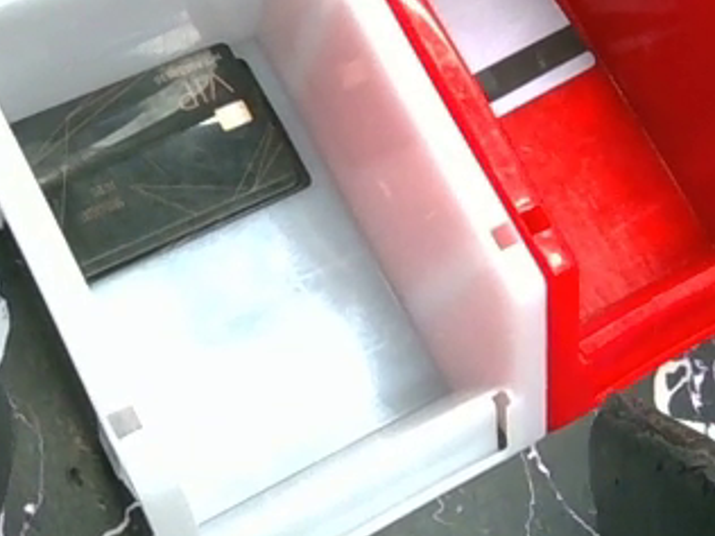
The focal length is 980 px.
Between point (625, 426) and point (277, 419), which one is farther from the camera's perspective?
point (277, 419)

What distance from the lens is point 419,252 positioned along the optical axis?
30.8 centimetres

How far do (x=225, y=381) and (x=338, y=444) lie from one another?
1.66 inches

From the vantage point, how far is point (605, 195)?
0.37 m

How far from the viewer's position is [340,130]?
1.048 ft

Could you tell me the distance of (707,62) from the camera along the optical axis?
1.112 feet

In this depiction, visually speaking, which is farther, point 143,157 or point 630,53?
point 630,53

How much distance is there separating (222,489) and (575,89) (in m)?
0.20

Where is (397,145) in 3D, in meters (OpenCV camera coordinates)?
(0.011, -0.036, 0.289)

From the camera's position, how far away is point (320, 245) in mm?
337

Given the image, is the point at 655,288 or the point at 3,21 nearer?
the point at 3,21

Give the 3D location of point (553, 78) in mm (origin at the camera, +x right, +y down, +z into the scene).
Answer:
(74, -72, 377)

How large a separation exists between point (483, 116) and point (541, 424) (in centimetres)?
9.6

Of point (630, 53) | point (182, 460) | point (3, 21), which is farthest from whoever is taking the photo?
point (630, 53)

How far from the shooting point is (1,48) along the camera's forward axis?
0.886 feet

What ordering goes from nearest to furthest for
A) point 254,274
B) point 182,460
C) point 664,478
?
point 664,478, point 182,460, point 254,274

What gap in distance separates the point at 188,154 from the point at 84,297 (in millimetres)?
97

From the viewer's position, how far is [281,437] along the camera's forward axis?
0.32 metres

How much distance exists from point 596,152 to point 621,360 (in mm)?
95

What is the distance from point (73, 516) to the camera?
0.963 feet

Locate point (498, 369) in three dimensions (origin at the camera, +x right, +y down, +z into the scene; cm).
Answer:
(4.1, 3.0, 29.2)

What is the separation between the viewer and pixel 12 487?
0.29 m

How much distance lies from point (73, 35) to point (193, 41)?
5.4 centimetres
